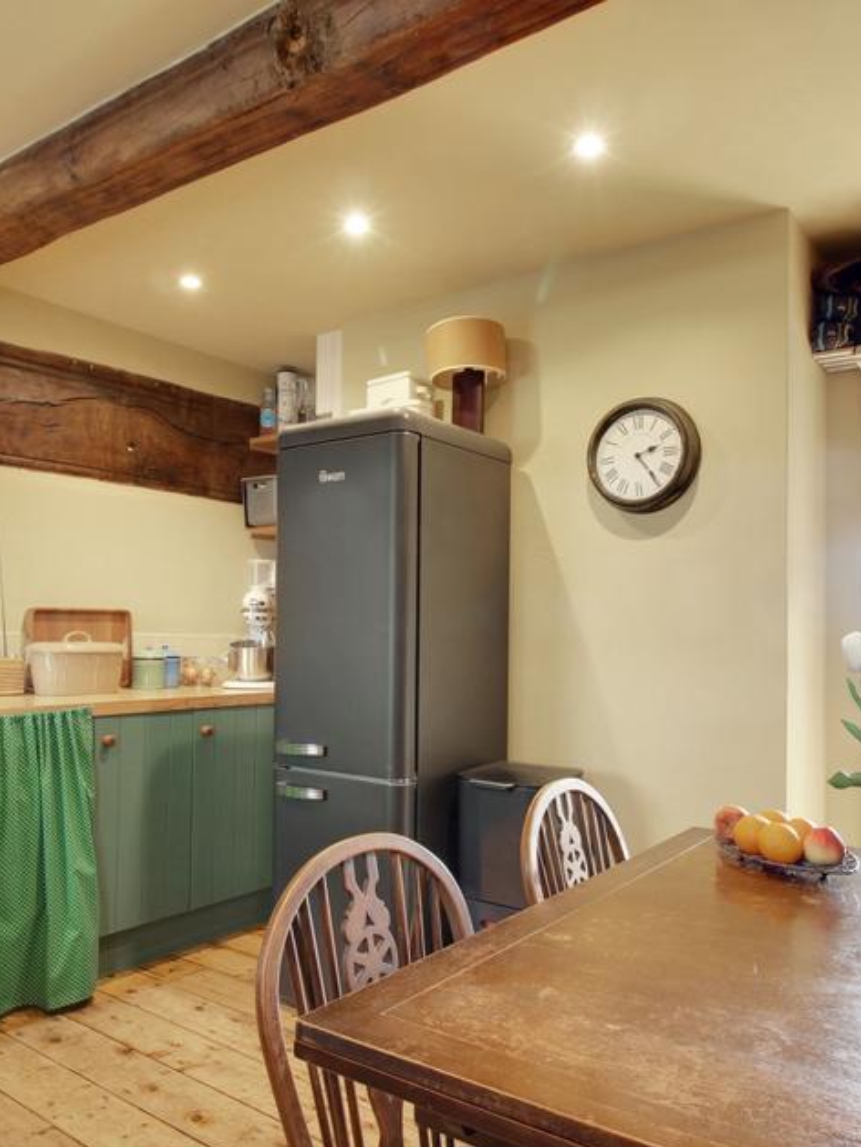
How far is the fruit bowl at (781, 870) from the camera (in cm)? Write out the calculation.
Edges: (720, 854), (858, 863)
Physical size ≈ 24.9 cm
Size in the image = sqrt((858 - 720)^2 + (863 - 854)^2) = 138 px
Focal length ≈ 900 px
Depth = focal length * physical size / size in the image = 900 * 24.9 / 138 = 162.4 cm
